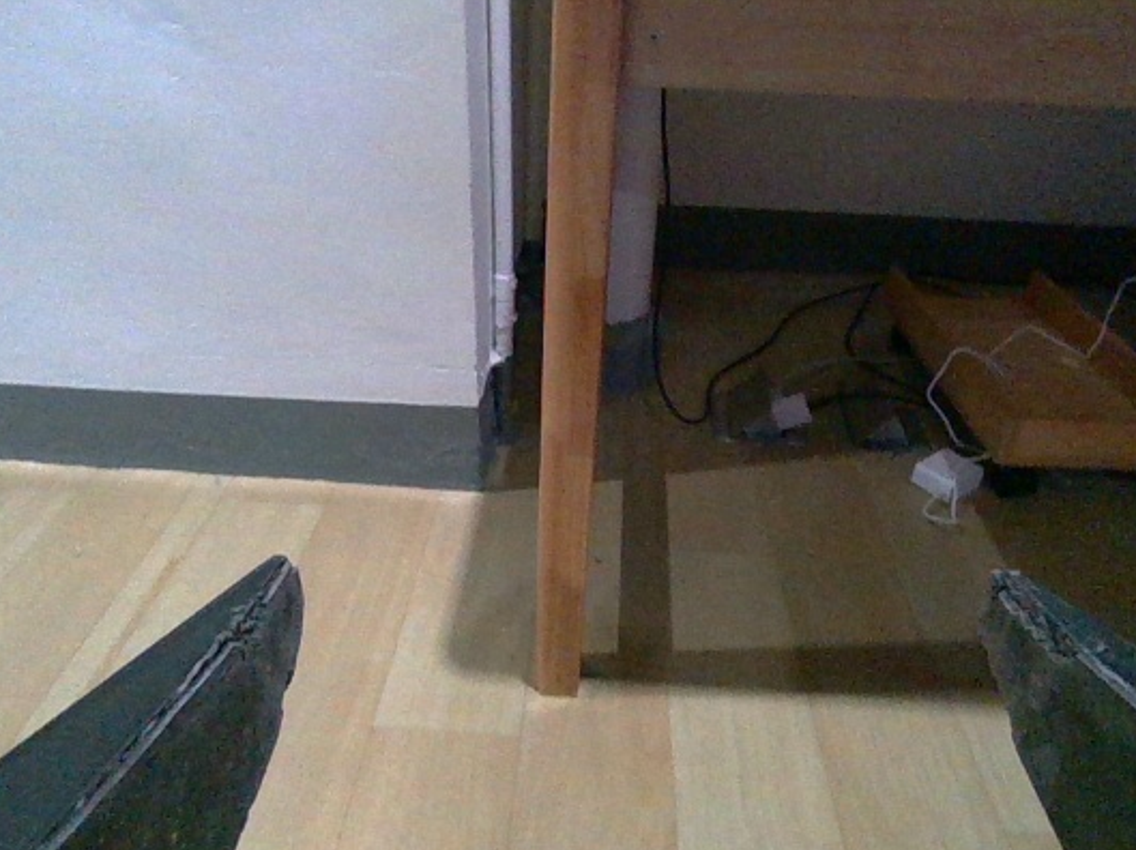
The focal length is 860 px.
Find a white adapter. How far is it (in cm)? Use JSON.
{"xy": [943, 473], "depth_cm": 98.5}
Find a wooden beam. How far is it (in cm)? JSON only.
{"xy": [576, 430], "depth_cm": 56.2}
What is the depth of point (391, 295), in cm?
84.1
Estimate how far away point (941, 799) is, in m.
0.644
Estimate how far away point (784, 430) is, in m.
1.085
